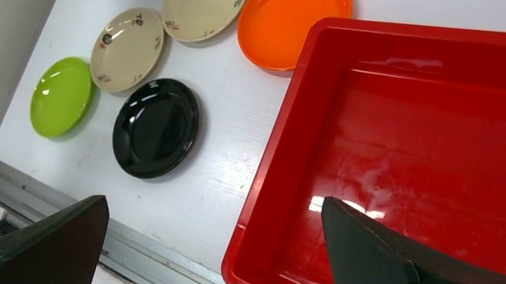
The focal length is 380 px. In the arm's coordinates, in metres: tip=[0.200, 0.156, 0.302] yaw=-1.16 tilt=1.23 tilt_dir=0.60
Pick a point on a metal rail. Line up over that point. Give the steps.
Metal rail: at (161, 279)
Spot straight below the gripper: (351, 249)
Error right in the picture ≈ -0.245 m
Error up in the picture ≈ -0.031 m
Picture right, in the arm's axes = (cos(yaw), sin(yaw)) = (cos(-1.16), sin(-1.16)) = (0.399, -0.917)
Picture up, in the arm's axes = (-sin(yaw), cos(yaw)) = (0.917, 0.399)
Move = error right × picture right + error up × picture up = -0.245 × (0.399, -0.917) + (-0.031) × (0.917, 0.399) = (-0.126, 0.212) m
New position = tip + move = (0.200, 0.156) + (-0.126, 0.212) = (0.074, 0.368) m
Length of the move = √((-0.126)² + 0.212²) = 0.247 m
Lined up before moving (within 0.02 m)? 0.247 ≥ 0.02, so no
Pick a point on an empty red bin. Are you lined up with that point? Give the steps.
Empty red bin: at (412, 122)
Spot straight below the gripper: (351, 249)
Error right in the picture ≈ 0.074 m
Error up in the picture ≈ 0.128 m
Picture right, in the arm's axes = (cos(yaw), sin(yaw)) = (cos(-1.16), sin(-1.16)) = (0.399, -0.917)
Picture up, in the arm's axes = (-sin(yaw), cos(yaw)) = (0.917, 0.399)
Move = error right × picture right + error up × picture up = 0.074 × (0.399, -0.917) + 0.128 × (0.917, 0.399) = (0.147, -0.017) m
New position = tip + move = (0.200, 0.156) + (0.147, -0.017) = (0.347, 0.139) m
Length of the move = √(0.147² + (-0.017)²) = 0.148 m
Lined up (within 0.02 m)? 0.148 ≥ 0.02, so no
